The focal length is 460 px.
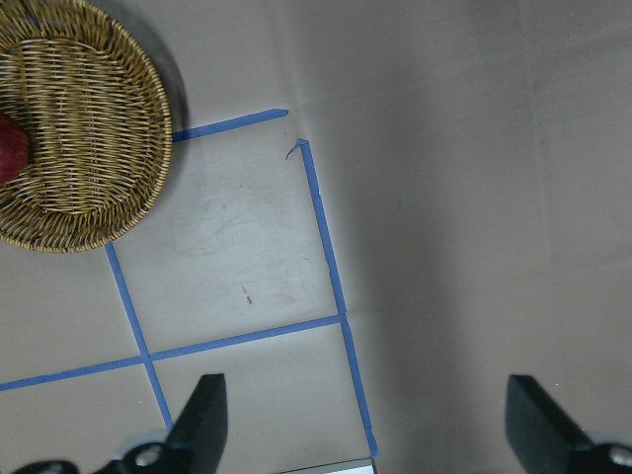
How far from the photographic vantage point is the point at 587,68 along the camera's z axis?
460mm

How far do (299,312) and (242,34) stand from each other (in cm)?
29.8

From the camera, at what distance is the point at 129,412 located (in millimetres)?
545

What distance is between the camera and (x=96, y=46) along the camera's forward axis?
0.449m

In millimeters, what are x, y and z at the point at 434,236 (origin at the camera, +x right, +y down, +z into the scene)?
(125, -2, 497)

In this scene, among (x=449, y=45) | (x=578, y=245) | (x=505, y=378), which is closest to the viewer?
(x=449, y=45)

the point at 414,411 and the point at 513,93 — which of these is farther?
the point at 414,411

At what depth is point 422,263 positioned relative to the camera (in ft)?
1.651

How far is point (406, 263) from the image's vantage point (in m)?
0.503

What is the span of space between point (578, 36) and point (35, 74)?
1.781ft

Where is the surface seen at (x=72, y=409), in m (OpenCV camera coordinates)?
(-0.293, 0.203, 0.544)

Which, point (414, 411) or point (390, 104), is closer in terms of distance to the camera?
point (390, 104)

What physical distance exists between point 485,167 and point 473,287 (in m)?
0.133

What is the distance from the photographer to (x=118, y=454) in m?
0.558

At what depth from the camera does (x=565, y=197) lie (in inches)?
19.18

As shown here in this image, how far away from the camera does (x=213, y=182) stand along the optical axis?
48.5 centimetres

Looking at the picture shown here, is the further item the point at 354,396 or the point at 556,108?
the point at 354,396

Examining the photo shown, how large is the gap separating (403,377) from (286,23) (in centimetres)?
40.5

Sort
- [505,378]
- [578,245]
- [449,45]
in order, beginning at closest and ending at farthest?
[449,45]
[578,245]
[505,378]

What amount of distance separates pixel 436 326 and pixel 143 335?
0.334 metres

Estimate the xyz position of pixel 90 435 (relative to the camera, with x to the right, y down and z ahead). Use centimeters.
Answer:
(-27.6, 23.9, 55.2)

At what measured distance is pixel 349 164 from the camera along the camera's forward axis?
18.92 inches

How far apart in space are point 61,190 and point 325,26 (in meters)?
0.321
